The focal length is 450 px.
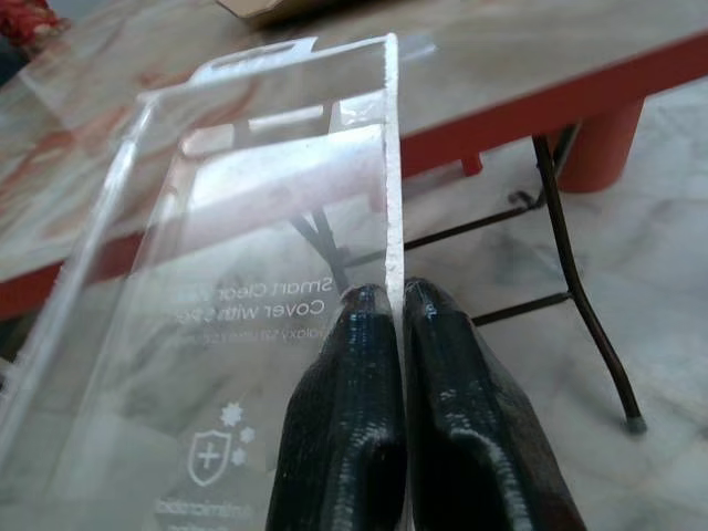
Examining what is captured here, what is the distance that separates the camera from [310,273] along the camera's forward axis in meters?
0.13

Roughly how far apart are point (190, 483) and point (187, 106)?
0.464ft

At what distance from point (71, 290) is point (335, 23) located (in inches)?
9.82

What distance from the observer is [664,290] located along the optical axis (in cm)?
91.8

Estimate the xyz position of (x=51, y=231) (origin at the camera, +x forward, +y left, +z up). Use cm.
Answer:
(19.9, 13.6, 1.5)

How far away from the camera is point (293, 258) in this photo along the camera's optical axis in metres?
0.14

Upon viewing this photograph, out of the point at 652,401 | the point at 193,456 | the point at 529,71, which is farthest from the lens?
the point at 652,401

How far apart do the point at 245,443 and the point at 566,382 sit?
87.9cm

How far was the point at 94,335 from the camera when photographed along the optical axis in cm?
12.9

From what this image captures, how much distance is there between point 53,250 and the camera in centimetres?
17.5

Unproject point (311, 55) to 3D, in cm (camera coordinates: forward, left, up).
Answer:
(17.8, 1.8, 8.4)

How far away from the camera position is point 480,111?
169 millimetres

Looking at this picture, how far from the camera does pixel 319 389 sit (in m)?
0.07

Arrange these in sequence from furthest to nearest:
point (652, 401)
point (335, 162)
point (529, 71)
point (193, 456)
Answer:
point (652, 401)
point (529, 71)
point (335, 162)
point (193, 456)

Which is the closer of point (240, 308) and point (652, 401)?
point (240, 308)

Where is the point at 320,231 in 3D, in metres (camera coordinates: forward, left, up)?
(0.139, 0.011, 0.011)

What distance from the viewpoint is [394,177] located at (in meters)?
0.12

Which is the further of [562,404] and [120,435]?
[562,404]

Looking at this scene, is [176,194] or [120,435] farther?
[176,194]

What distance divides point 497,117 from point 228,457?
147mm

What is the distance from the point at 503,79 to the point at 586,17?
5.9 cm

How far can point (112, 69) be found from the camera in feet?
1.43

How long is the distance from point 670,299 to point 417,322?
1.04m
